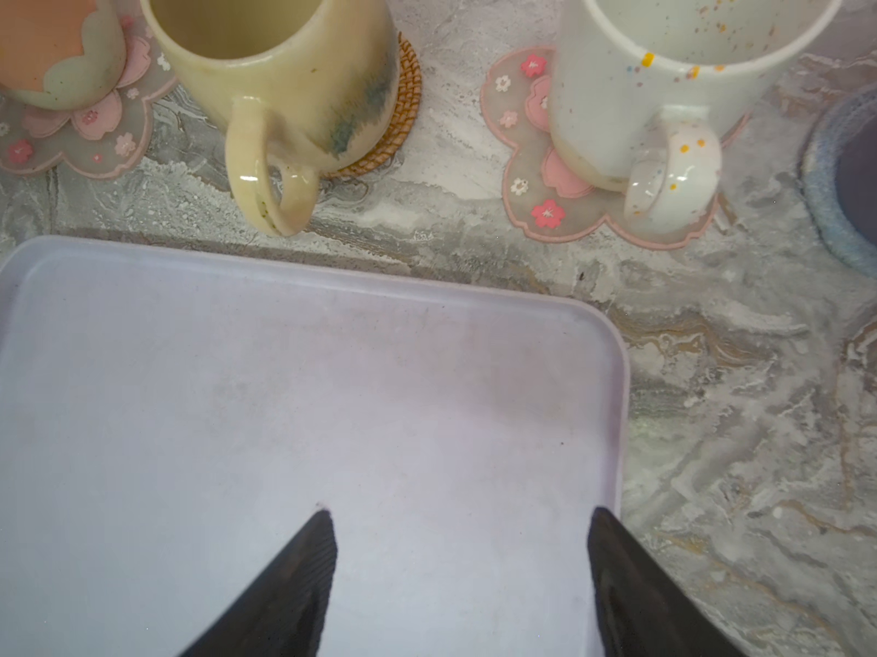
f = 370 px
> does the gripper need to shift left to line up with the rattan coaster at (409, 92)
Yes.
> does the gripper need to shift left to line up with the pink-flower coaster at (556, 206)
No.
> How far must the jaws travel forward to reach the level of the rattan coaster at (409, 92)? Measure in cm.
20.4
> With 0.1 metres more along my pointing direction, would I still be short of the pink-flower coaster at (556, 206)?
Yes.
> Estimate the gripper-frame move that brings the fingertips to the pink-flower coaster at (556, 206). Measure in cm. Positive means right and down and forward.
[5.6, -4.8, 15.8]
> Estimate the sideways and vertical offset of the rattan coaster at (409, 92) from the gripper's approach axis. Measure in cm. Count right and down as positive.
[-3.1, -10.5]
